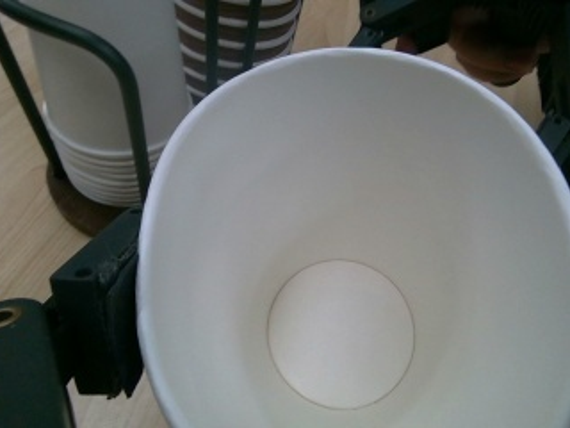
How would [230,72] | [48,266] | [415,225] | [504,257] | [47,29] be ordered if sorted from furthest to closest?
[230,72]
[48,266]
[47,29]
[415,225]
[504,257]

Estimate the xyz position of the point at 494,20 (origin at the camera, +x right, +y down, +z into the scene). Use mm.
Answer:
(95, -88, 172)

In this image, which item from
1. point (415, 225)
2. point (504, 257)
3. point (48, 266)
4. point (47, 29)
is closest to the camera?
point (504, 257)

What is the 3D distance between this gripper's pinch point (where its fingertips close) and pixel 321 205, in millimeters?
8

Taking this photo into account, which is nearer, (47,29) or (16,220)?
(47,29)

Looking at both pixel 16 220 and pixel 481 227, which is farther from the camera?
pixel 16 220

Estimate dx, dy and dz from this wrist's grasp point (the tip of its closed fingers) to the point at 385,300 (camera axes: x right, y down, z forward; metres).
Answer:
(0.021, 0.027, 0.018)

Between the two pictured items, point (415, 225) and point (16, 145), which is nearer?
point (415, 225)

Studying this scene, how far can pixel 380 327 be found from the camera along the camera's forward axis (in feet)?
0.413

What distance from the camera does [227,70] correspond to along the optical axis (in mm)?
247

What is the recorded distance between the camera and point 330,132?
0.098 m

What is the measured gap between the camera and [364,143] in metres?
0.099

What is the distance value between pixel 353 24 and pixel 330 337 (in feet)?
1.266

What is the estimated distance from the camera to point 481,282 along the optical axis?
0.291ft

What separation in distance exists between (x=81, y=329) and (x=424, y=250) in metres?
0.086

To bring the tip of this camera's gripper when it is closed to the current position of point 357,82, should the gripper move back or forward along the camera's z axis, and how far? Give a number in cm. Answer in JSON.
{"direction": "back", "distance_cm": 2.2}

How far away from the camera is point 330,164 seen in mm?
104

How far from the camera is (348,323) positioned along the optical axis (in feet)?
0.426

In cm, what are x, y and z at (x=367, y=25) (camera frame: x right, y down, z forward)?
(3.7, -8.5, 17.3)

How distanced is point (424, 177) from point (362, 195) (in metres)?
0.021

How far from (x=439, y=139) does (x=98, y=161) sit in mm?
168

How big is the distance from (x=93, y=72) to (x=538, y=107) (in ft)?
1.354

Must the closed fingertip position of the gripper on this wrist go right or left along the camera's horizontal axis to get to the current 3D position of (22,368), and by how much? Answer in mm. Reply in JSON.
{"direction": "left", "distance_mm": 49}

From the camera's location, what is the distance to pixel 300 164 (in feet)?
0.336

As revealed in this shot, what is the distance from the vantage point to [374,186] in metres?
0.108

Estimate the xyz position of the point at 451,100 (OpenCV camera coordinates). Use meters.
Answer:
(0.037, -0.025, 0.084)
